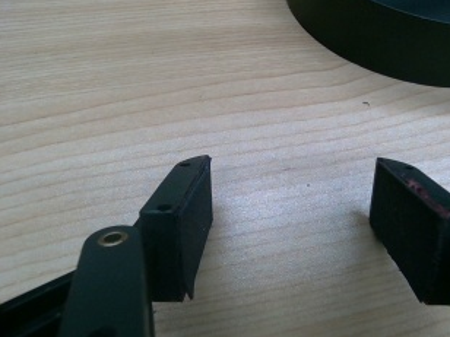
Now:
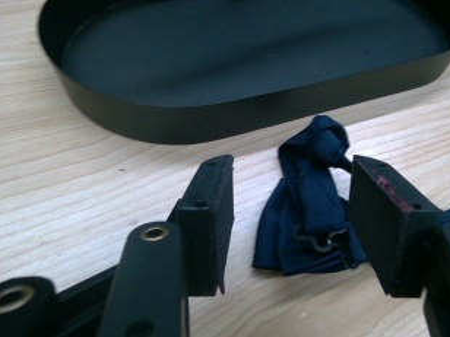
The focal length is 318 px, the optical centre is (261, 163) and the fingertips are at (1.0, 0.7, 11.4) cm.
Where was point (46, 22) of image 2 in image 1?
out of view
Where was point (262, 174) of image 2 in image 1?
out of view
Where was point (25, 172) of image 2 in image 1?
[260, 89]
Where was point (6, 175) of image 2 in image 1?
[241, 89]
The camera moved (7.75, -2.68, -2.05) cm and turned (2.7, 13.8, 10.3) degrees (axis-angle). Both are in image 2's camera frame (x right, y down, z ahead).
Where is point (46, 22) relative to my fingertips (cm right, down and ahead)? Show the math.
In image 1: out of view, so can't triangulate
Depth ~ 17.9 cm
Right of the camera ~ -12.3 cm
Down from the camera ~ -8.1 cm
From the fingertips = (right, down, depth) - fingertips = (-12.3, -8.1, 17.9) - (1.0, 0.7, 11.4) = (-13.3, -8.8, 6.5) cm
Between the fingers? no
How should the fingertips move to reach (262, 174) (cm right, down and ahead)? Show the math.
In image 1: out of view, so can't triangulate
Depth ~ 17.0 cm
Right of the camera = (x - centre x) * depth / focal length = (262 - 261) * 17.0 / 318 = 0.1 cm
Down from the camera = (y - centre y) * depth / focal length = (174 - 163) * 17.0 / 318 = 0.6 cm
From the fingertips = (right, down, depth) - fingertips = (0.1, 0.6, 17.0) - (1.0, 0.7, 11.4) = (-0.9, -0.1, 5.6) cm
Between the fingers? no
